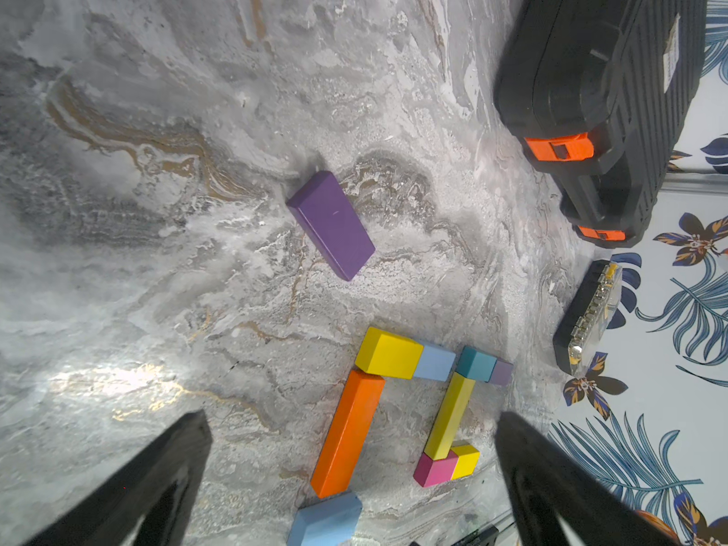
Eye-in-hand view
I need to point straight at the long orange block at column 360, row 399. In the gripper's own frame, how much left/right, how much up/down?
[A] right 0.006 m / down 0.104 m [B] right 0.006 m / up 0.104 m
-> A
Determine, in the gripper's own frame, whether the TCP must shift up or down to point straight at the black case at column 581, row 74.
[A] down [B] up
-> B
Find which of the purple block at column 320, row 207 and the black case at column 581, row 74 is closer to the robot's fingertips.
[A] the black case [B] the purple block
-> B
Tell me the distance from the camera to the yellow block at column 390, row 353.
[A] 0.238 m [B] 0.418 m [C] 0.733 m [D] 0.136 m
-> A
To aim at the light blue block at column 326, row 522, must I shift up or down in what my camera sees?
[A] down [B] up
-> A
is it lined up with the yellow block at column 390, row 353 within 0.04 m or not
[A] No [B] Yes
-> A
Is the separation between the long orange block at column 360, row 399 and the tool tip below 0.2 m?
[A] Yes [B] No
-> A
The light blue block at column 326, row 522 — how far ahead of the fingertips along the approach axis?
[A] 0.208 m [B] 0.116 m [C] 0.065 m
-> C
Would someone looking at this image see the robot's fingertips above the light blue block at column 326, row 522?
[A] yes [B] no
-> A
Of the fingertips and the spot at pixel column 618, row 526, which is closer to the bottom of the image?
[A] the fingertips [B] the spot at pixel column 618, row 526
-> B
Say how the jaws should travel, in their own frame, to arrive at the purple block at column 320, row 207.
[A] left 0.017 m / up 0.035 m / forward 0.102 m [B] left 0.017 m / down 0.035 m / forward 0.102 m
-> A
